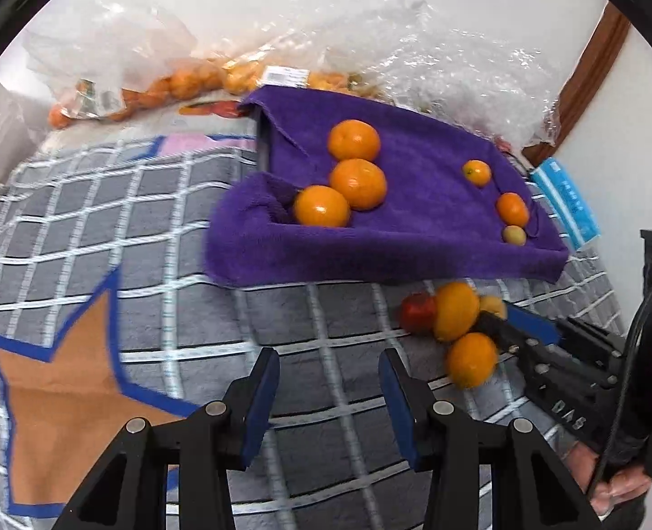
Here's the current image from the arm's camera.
Question: What is the distance between the camera and the spot at pixel column 93, row 250? No need to be exact.
Answer: 14 cm

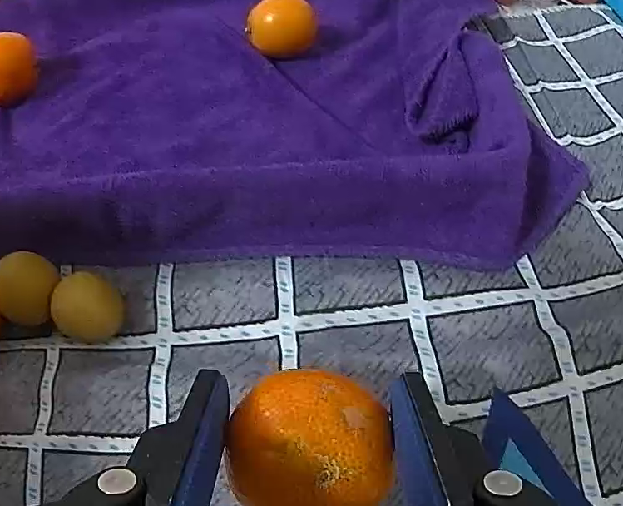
Question: What is the distance between the camera and the spot at pixel column 66, row 27? No need to be exact.
Answer: 28 cm

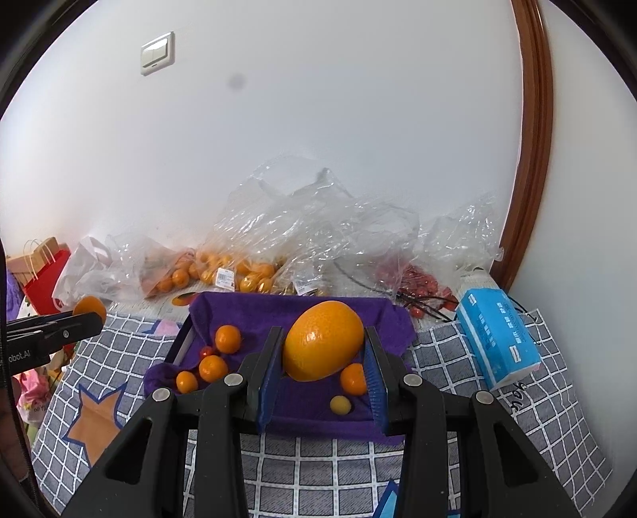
Question: What is the distance between the camera and the spot at pixel column 232, row 317? No need to be exact.
Answer: 39 cm

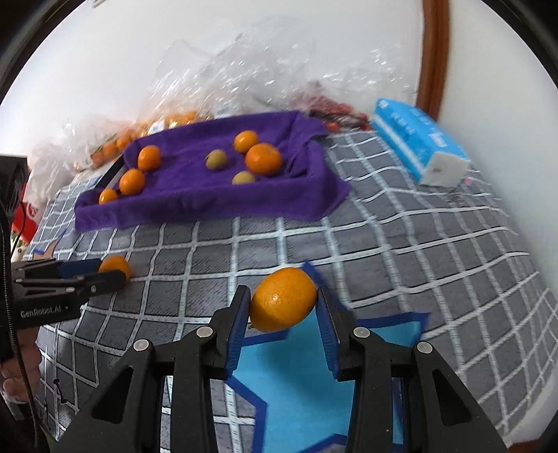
Question: What is the distance between the camera and the spot at pixel column 221, row 163? No need to be exact.
Answer: 26 cm

